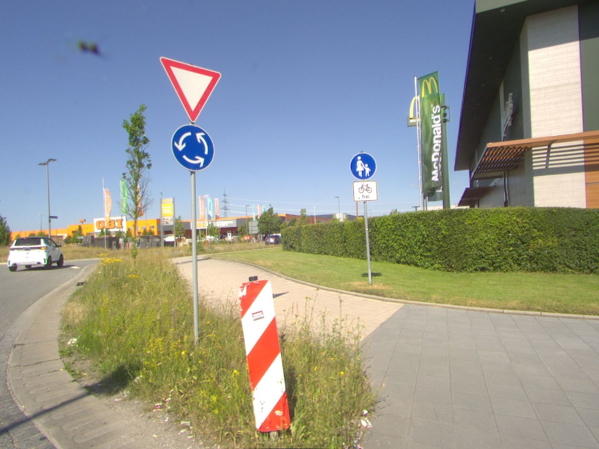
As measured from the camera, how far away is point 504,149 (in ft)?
47.4

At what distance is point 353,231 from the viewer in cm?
1551

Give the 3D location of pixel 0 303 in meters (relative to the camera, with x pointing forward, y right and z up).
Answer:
(7.52, -6.31, -1.60)

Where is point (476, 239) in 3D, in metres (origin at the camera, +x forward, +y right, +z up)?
(9.87, 4.66, -0.38)

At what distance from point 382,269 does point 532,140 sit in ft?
23.8

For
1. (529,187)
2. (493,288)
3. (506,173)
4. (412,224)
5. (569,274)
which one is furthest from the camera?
(506,173)

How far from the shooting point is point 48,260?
16.0m

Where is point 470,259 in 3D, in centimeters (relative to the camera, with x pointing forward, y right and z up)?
(997, 457, -89)

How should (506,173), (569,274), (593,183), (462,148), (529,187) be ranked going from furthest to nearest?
(462,148) > (506,173) > (529,187) > (593,183) > (569,274)

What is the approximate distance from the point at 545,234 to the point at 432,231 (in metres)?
2.68

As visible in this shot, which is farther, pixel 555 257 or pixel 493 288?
pixel 555 257

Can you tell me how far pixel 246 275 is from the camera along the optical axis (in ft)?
37.1

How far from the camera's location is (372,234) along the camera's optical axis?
14.0m

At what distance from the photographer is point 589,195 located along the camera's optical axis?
13585mm

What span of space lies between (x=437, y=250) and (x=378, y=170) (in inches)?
143

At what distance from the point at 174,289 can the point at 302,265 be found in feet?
20.4

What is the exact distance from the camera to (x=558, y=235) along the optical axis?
29.7 feet

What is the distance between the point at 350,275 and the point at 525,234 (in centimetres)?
446

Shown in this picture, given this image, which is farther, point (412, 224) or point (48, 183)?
point (48, 183)

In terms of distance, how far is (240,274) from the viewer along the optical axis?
11.6 m

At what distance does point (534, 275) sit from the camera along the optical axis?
29.7ft

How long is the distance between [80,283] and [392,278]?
8.66 m

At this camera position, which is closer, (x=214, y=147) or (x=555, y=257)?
(x=214, y=147)
